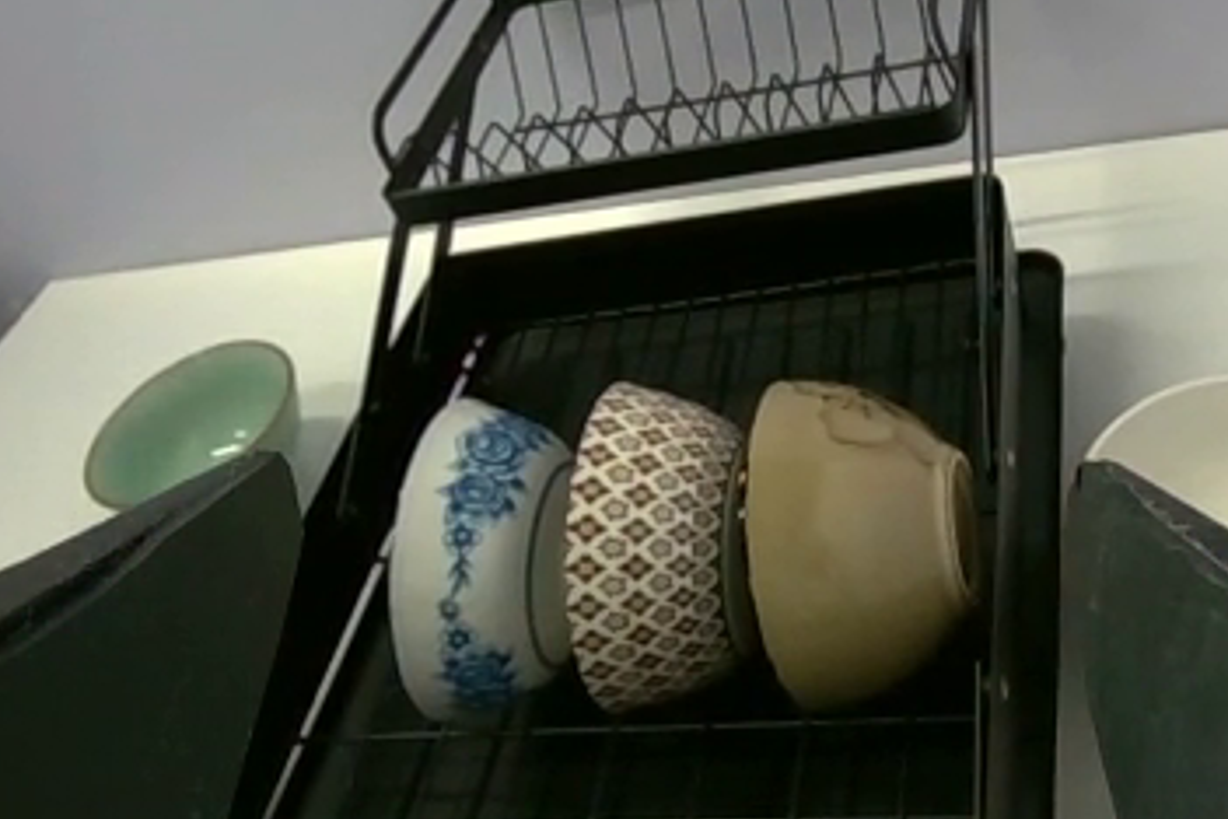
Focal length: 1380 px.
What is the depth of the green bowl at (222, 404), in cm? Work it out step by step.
True size ≈ 11.8 cm
Edge pixels: (87, 455), (293, 384)
Apparent size = √((293 − 87)² + (455 − 384)²) = 218 px
Depth = focal length × true size / apparent size = 1380 × 11.8 / 218 = 74.7 cm
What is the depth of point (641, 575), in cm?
44.1
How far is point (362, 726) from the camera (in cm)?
55.9
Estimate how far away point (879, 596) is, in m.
0.427
